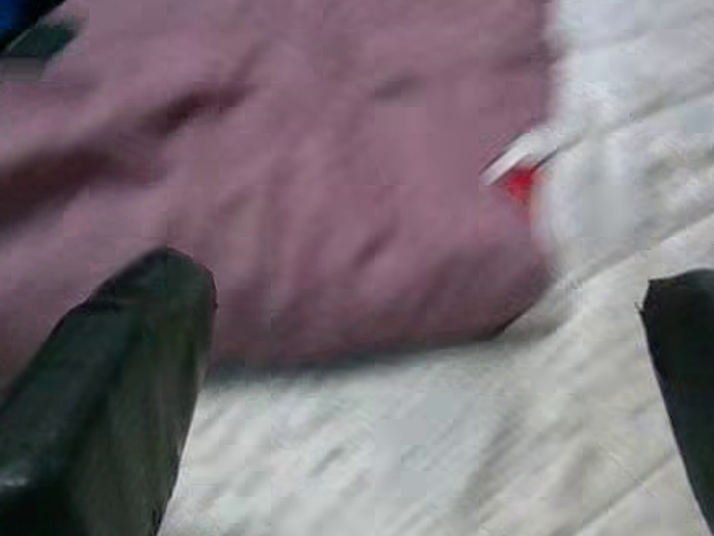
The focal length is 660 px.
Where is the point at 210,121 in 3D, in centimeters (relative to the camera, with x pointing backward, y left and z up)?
(-31.6, 7.1, 7.1)

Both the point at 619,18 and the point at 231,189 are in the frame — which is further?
the point at 619,18

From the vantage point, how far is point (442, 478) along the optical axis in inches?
10.57

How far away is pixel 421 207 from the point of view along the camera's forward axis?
291mm

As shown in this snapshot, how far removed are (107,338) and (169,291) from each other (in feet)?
0.05

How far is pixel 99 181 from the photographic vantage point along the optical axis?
0.27 meters

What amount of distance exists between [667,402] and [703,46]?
0.58 metres

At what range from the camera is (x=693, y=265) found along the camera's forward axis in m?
0.37

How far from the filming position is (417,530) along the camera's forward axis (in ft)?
0.83

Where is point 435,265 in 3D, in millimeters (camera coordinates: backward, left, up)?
(-285, -35, 1)

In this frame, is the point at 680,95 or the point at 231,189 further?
the point at 680,95

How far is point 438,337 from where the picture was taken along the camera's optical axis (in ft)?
1.00

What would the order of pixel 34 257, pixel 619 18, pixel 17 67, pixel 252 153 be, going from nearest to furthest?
pixel 34 257 → pixel 252 153 → pixel 17 67 → pixel 619 18

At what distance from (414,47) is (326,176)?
21.3cm

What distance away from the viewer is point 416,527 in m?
0.25

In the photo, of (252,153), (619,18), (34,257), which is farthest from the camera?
(619,18)

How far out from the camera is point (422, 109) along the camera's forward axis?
33.3 cm

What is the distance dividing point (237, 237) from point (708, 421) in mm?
210

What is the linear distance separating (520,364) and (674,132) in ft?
0.85

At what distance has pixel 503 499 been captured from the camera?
26.4 cm

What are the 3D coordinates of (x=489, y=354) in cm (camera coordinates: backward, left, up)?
(-31.4, -6.4, -4.2)

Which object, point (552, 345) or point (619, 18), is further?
point (619, 18)

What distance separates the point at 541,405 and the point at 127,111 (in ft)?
0.73
